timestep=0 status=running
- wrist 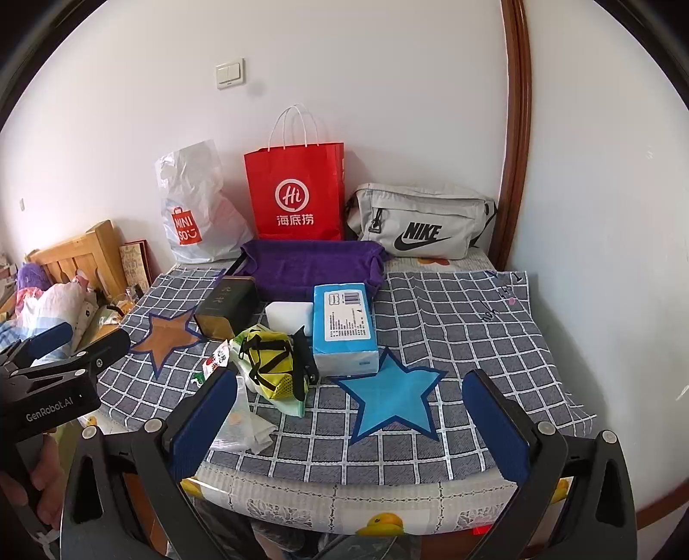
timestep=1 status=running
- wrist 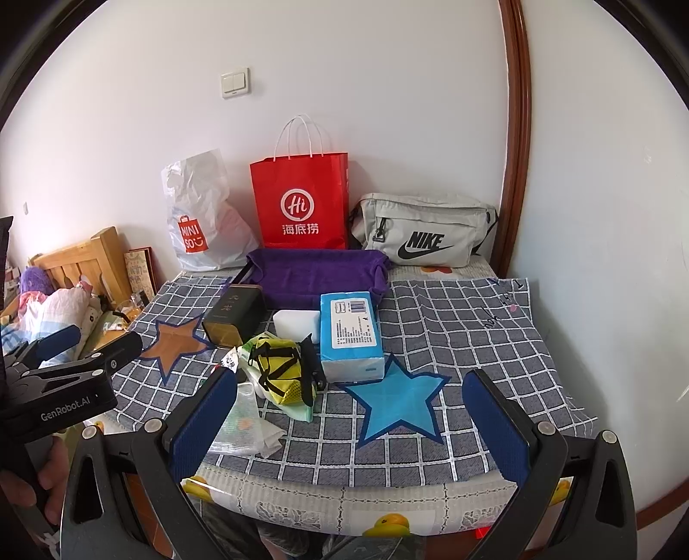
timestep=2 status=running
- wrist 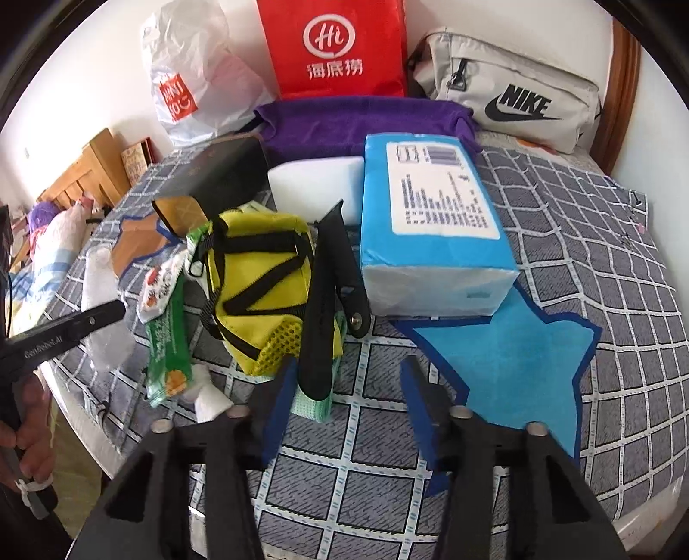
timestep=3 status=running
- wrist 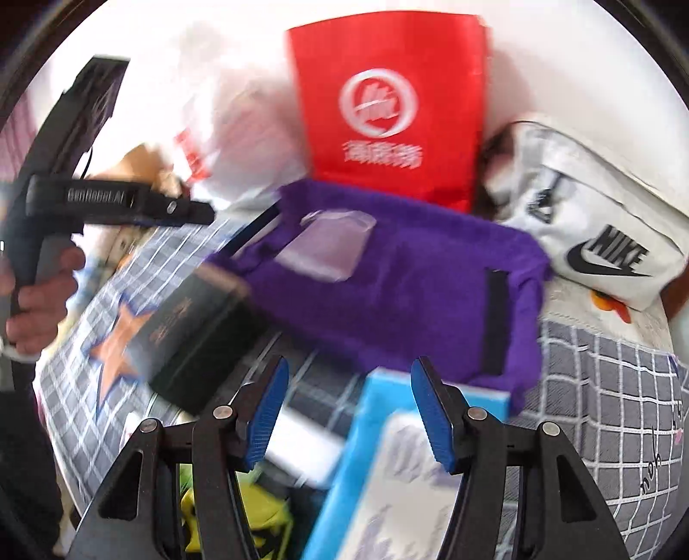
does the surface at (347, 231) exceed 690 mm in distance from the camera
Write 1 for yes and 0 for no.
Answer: 0
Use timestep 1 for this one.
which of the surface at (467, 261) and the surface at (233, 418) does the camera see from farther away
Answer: The surface at (467, 261)
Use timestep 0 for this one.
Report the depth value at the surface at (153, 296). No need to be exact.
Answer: Approximately 531 mm
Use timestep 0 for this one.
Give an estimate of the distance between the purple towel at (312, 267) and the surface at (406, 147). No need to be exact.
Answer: Approximately 414 mm
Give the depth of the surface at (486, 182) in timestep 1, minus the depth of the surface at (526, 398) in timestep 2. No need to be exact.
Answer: 549 mm
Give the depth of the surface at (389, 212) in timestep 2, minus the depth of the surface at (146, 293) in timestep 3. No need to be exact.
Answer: -152 mm
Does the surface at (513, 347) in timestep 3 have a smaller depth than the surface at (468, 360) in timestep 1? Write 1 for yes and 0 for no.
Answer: 1
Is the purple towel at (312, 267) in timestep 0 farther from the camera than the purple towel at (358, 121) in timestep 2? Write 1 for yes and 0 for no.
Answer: 1
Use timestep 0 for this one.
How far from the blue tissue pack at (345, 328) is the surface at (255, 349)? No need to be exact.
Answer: Approximately 131 mm
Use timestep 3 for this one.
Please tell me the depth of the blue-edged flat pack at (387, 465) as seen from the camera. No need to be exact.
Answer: Approximately 117 mm
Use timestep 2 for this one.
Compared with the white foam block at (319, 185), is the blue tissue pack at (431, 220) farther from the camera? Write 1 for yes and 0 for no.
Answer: 0
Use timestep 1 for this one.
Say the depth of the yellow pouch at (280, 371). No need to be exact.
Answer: Approximately 353 mm
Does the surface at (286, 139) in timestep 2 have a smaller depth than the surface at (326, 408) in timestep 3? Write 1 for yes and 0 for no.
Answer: 0
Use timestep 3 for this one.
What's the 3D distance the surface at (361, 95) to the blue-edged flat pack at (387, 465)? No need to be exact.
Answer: Approximately 337 mm
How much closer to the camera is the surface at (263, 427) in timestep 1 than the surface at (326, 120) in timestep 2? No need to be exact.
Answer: 56 mm
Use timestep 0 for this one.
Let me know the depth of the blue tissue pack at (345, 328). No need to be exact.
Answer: Approximately 380 mm
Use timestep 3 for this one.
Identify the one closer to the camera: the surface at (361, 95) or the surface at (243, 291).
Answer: The surface at (243, 291)
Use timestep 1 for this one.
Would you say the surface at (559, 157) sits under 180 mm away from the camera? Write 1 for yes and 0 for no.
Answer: 0
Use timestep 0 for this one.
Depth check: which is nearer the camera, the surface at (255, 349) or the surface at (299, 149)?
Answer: The surface at (255, 349)
